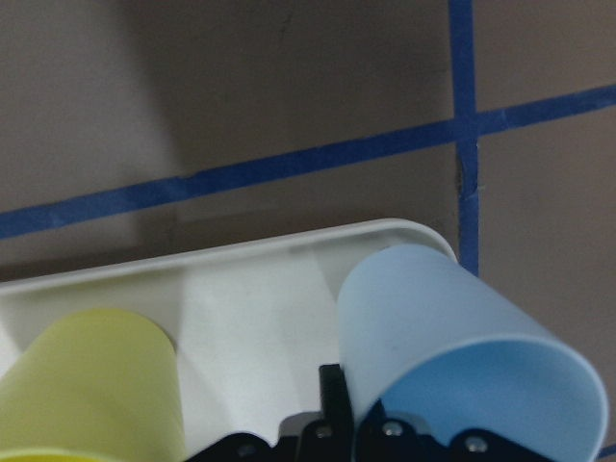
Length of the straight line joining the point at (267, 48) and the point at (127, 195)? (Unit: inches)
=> 3.0 inches
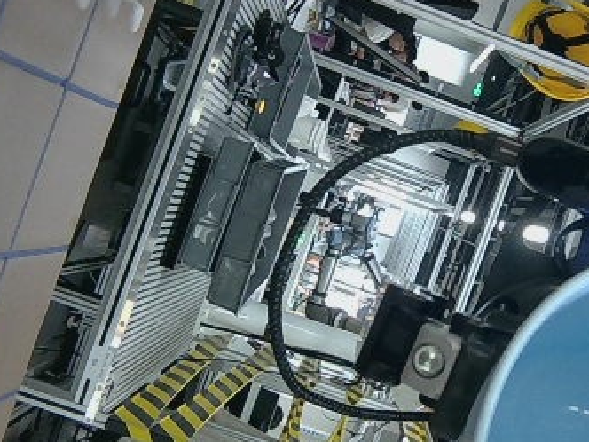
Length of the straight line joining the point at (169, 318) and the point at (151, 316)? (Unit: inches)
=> 8.4 inches
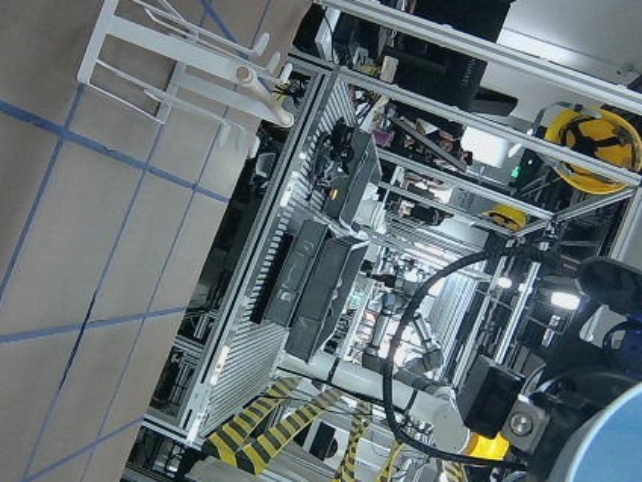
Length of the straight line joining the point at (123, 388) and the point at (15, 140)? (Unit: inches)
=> 27.2 inches
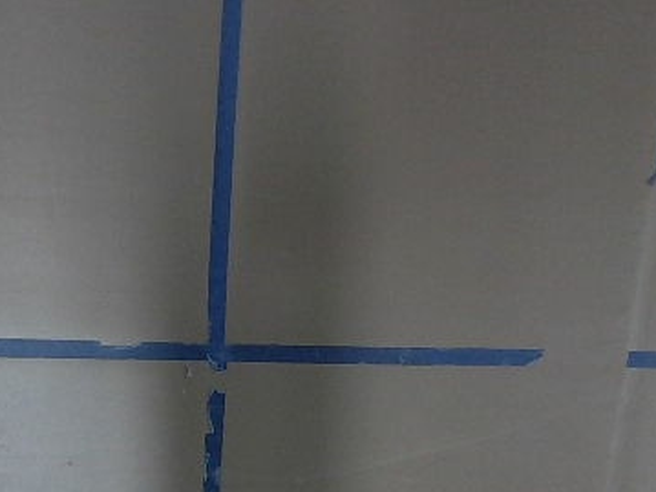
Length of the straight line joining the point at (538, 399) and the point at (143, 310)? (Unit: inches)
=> 9.1 inches
